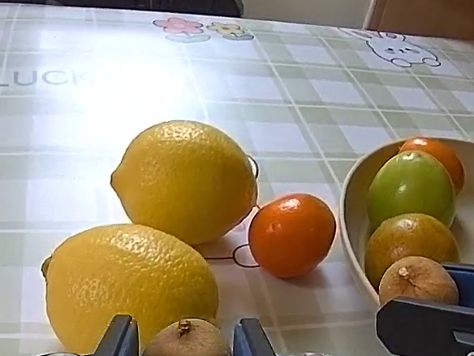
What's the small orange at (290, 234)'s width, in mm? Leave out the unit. 40
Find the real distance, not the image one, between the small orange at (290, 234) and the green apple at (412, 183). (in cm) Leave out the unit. 6.8
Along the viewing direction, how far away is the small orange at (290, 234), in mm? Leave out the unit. 259
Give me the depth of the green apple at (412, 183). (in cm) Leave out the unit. 27.4
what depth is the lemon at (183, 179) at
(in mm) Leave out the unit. 253
